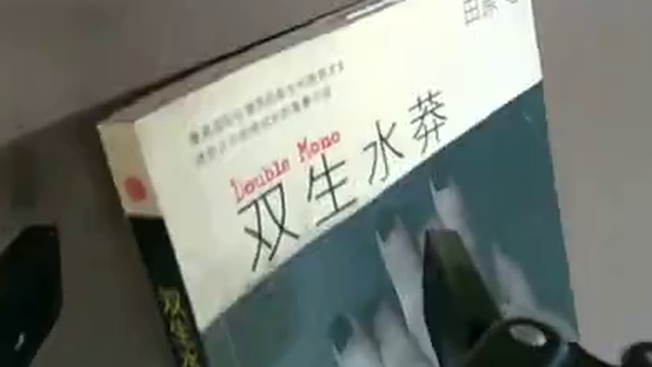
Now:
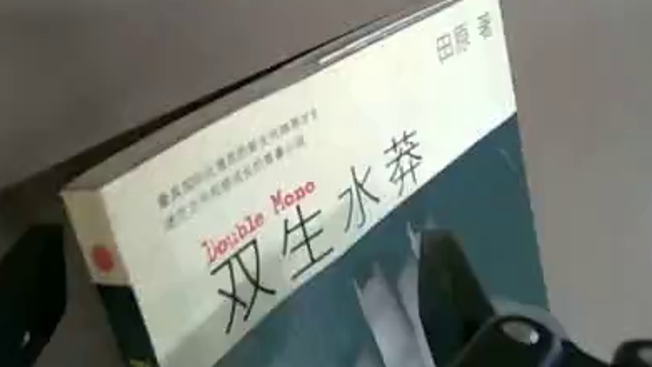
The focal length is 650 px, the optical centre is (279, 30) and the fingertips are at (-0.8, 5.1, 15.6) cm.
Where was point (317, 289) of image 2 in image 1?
[340, 237]
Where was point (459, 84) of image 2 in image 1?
[485, 47]
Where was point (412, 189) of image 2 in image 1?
[436, 147]
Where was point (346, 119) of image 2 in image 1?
[371, 73]
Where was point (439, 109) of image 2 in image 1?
[464, 70]
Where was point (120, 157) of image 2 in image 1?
[151, 98]
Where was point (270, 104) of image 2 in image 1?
[298, 54]
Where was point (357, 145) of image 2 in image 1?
[382, 101]
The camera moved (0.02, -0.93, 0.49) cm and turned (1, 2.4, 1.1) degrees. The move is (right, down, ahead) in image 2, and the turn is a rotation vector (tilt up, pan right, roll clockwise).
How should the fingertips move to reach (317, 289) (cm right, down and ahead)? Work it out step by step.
In image 1: (340, 237)
Lens distortion: small
With the camera's turn undone = (340, 237) rotated by (-1, -2.4, -1.1) degrees = (317, 248)
Disparity in y = 248 - 289 = -41 px
Pixels from centre = 248 - 30 = 218 px
Depth = (focal length · move down - pixels from centre · move ahead) / disparity = (650 · (-0.93) - 218 · 0.49) / (-41) = (-604.5 - 106.82) / (-41) = -711.32 / (-41) = 17.3 cm
Right of the camera = (x - centre x) · depth / focal length = (317 - 279) · 17.3 / 650 = 1.0 cm
Down from the camera = (y - centre y) · depth / focal length = (289 - 30) · 17.3 / 650 = 6.9 cm
Offset = (right, down, depth) - fingertips = (1.0, 6.9, 17.3) - (-0.8, 5.1, 15.6) = (1.8, 1.8, 1.7) cm
Would the fingertips close on that exact spot? no
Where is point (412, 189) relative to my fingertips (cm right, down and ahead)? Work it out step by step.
In image 1: (436, 147)
Lens distortion: small
With the camera's turn undone = (436, 147) rotated by (-1, -2.4, -1.1) degrees = (410, 155)
Disparity in y = 155 - 189 = -34 px
Pixels from centre = 155 - 30 = 125 px
Depth = (focal length · move down - pixels from centre · move ahead) / disparity = (650 · (-0.93) - 125 · 0.49) / (-34) = (-604.5 - 61.25) / (-34) = -665.75 / (-34) = 19.6 cm
Right of the camera = (x - centre x) · depth / focal length = (412 - 279) · 19.6 / 650 = 4.0 cm
Down from the camera = (y - centre y) · depth / focal length = (189 - 30) · 19.6 / 650 = 4.8 cm
Offset = (right, down, depth) - fingertips = (4.0, 4.8, 19.6) - (-0.8, 5.1, 15.6) = (4.8, -0.3, 4.0) cm
Would the fingertips close on that exact spot? no
